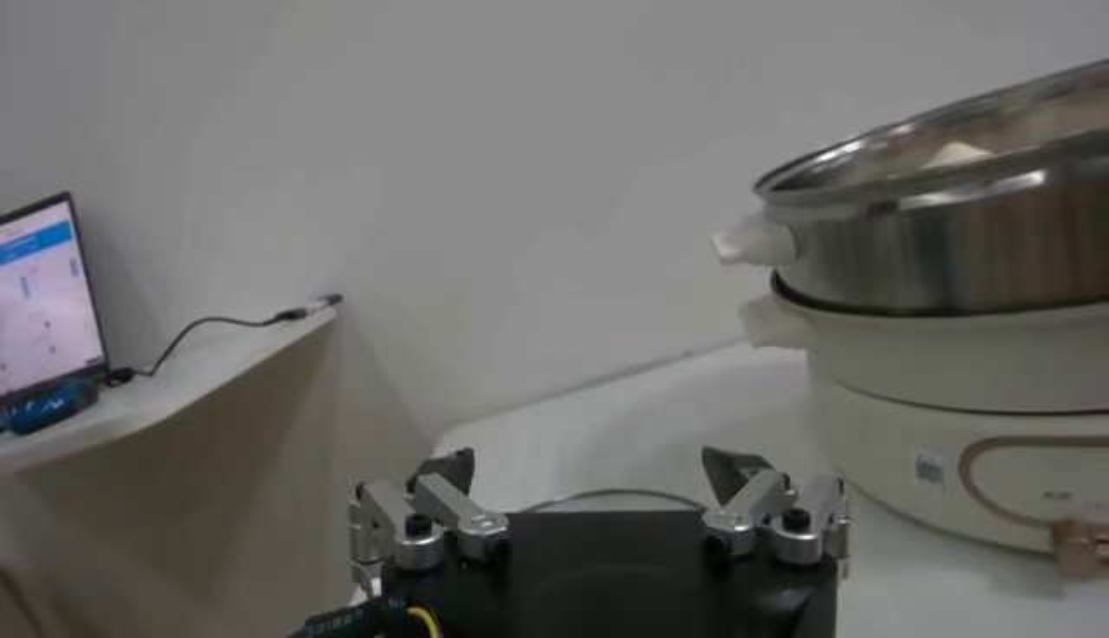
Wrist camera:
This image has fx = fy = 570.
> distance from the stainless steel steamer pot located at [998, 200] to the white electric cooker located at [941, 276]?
41 mm.
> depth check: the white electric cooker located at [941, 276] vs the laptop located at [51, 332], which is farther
The laptop.
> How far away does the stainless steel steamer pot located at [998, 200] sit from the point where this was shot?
239 mm.
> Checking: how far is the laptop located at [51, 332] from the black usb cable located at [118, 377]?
163 mm.
